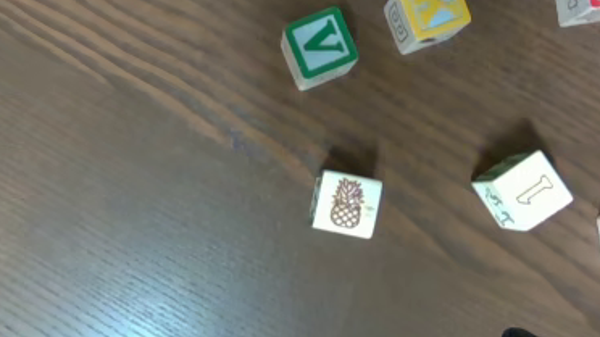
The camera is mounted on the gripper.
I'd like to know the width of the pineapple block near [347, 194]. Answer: 3.2 centimetres
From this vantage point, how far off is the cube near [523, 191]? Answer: 25.9 centimetres
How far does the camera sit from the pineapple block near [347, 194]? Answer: 26.2 centimetres
